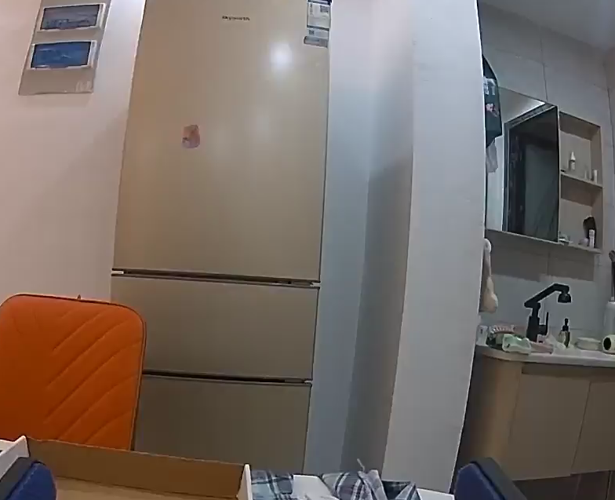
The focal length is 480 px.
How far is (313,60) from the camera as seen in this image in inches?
48.37

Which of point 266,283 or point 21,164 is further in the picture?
point 21,164

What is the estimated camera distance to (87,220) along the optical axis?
1.595 m

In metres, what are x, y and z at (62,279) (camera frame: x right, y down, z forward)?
(-0.874, 0.085, 1.568)

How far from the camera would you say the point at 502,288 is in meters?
1.790

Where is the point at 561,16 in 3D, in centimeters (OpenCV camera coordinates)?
(120.0, -112.6, 184.8)

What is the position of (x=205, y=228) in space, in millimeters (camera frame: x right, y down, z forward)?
(-244, -54, 1153)

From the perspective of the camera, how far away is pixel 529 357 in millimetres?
1302

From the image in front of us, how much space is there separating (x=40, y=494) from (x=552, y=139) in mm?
2109

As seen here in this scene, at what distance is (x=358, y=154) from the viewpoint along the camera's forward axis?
5.796 ft

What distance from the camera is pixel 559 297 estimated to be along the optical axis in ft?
5.251

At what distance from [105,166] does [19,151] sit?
369 millimetres

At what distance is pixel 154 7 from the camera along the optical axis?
46.04 inches

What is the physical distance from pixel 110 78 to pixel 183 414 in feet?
4.147

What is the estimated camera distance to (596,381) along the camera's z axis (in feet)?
4.440

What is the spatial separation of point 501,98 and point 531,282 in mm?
759

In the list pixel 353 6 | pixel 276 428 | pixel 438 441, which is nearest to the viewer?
pixel 276 428

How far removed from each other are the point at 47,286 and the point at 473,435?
1552mm

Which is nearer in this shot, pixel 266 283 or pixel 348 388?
pixel 266 283

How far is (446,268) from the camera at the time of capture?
1317mm

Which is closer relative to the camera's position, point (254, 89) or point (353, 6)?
point (254, 89)

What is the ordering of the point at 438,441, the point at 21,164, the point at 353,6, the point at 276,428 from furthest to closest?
1. the point at 353,6
2. the point at 21,164
3. the point at 438,441
4. the point at 276,428

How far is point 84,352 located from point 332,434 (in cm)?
120.7
